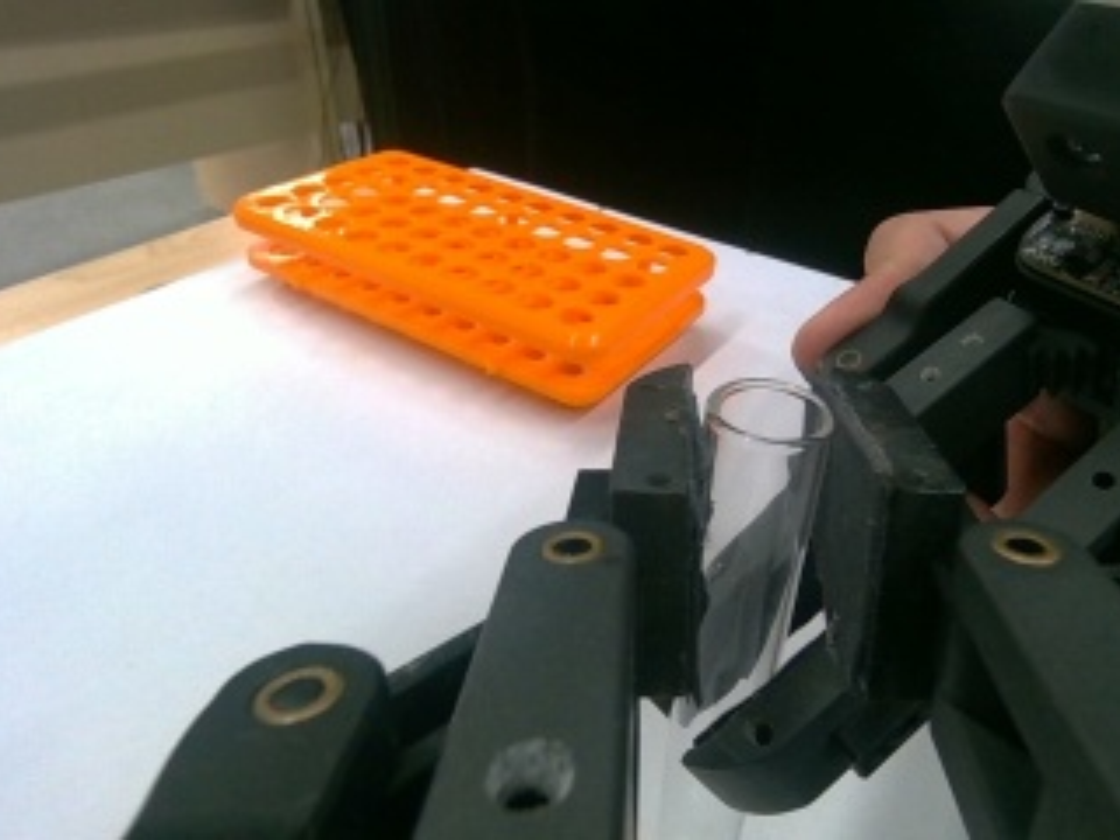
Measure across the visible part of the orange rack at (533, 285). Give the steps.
Real span: about 24.8 cm
Opposite edges: (250, 195), (675, 337)
Span in pixels = sqrt((675 - 250)^2 + (337 - 195)^2) = 448 px
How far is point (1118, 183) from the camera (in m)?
0.109
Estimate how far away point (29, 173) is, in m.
1.298
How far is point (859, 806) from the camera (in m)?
0.220
